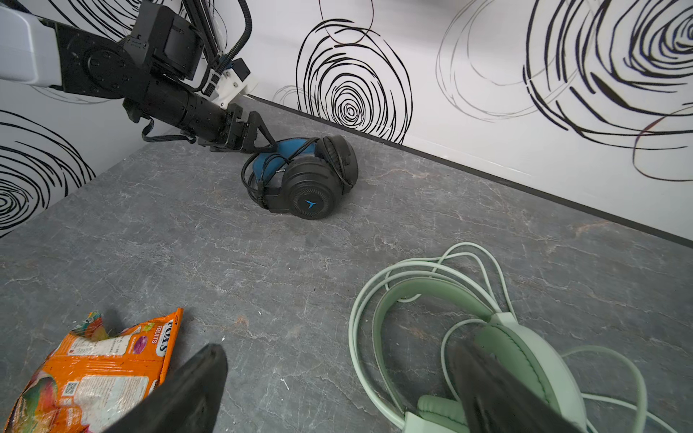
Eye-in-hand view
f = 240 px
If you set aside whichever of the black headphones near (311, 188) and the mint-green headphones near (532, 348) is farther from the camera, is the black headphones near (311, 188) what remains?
no
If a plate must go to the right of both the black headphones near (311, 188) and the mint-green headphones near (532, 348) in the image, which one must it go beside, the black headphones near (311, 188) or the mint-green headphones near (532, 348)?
the mint-green headphones
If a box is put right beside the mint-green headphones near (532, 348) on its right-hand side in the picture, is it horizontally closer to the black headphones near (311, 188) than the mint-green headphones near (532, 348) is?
no
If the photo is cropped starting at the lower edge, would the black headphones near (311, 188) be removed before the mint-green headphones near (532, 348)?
no
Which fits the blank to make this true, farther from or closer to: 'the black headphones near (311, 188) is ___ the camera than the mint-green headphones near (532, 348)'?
farther from
